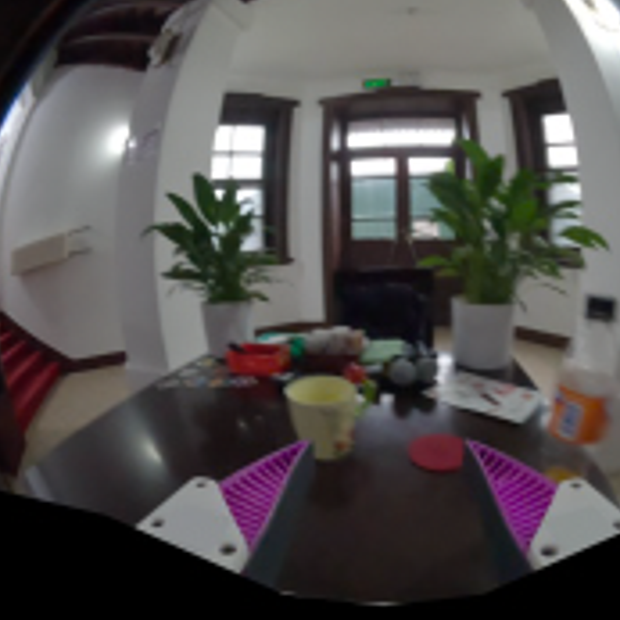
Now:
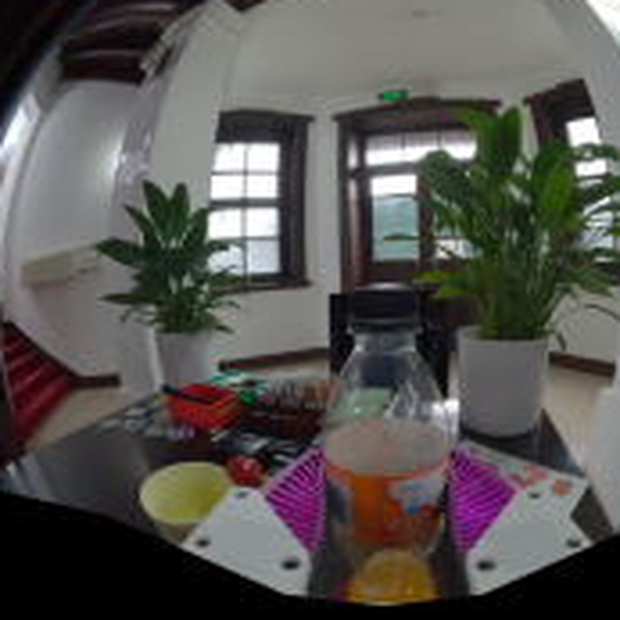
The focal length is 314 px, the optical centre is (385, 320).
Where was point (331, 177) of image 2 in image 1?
[315, 159]
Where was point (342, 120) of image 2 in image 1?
[327, 105]
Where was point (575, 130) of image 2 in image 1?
[550, 124]
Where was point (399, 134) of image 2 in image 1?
[379, 119]
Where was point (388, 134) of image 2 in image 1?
[369, 118]
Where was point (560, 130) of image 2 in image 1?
[537, 123]
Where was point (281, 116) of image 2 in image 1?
[267, 99]
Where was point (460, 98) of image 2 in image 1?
[442, 88]
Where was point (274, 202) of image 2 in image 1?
[258, 183]
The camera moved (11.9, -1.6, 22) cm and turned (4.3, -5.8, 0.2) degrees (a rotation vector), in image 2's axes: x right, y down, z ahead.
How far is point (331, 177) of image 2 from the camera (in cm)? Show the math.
Match in image 1: (315, 159)
Lens distortion: too large to triangulate
Estimated depth ≈ 328.6 cm
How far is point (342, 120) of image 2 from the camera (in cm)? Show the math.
Match in image 1: (327, 105)
Lens distortion: too large to triangulate
Estimated depth ≈ 310.5 cm
